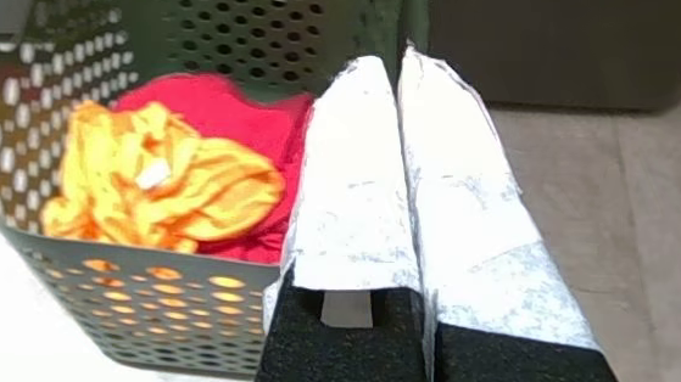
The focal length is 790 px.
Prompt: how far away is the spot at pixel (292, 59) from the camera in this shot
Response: approx. 84.3 centimeters

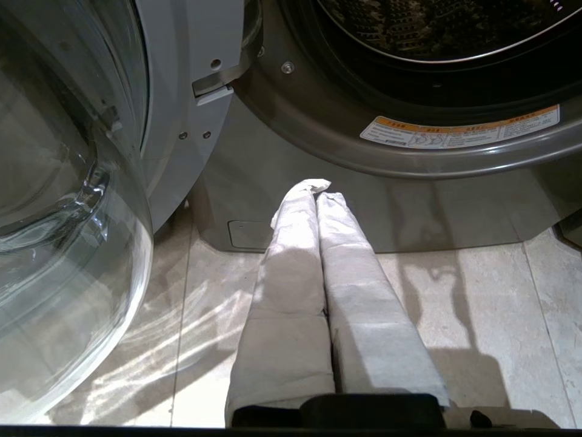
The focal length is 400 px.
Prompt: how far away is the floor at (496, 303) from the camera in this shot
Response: approx. 76.0 centimeters

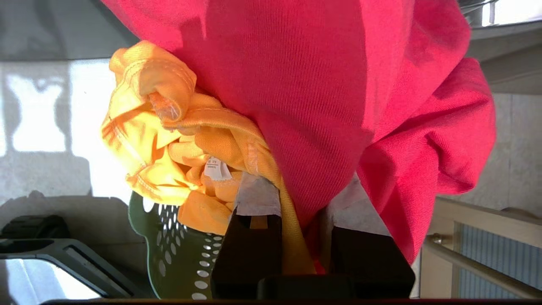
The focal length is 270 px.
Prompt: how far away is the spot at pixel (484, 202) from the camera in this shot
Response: approx. 79.6 centimeters

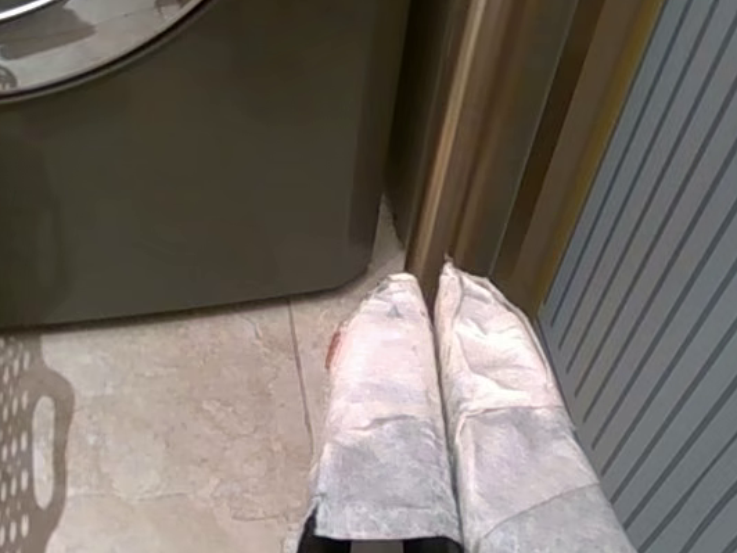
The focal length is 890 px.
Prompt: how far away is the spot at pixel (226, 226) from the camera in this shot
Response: approx. 80.9 centimeters

